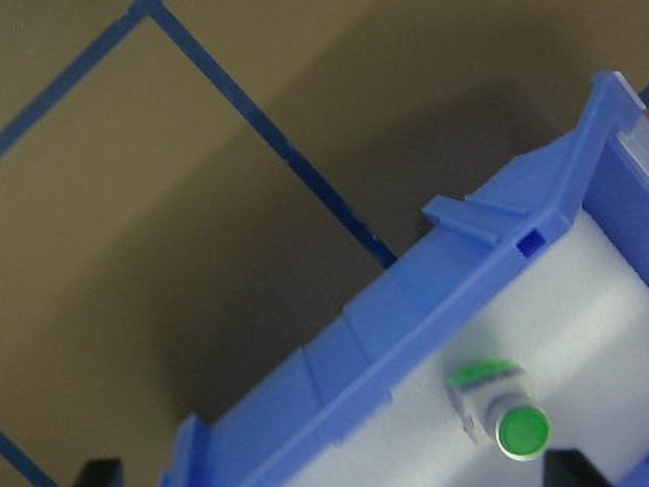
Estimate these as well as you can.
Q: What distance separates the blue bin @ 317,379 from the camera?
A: 323 mm
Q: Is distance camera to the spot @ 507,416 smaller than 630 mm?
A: yes
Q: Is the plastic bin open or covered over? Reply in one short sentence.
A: The bin is open at the top.
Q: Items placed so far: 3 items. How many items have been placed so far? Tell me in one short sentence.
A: So far, 3 items have been placed.
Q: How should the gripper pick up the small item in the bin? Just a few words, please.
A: Grip its sides gently from above.
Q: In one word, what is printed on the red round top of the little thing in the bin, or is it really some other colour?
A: Green
